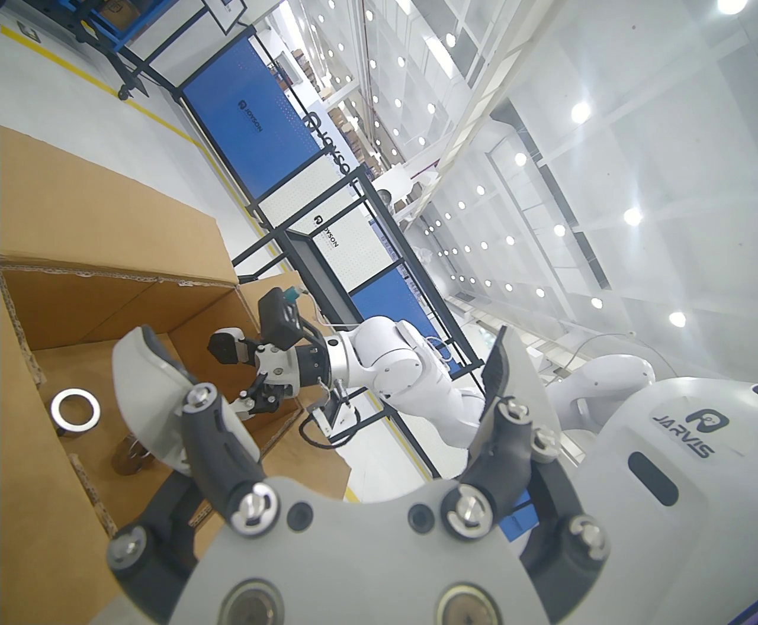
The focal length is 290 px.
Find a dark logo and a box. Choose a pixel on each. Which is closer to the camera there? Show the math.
Dark logo: pixel (243, 105), depth ≈ 280.3 cm
Box: pixel (98, 254), depth ≈ 24.1 cm
Depths: 24.1 < 280.3
Closer to the camera: box
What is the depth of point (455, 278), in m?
6.295
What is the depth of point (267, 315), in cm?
28.8
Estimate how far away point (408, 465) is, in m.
2.918
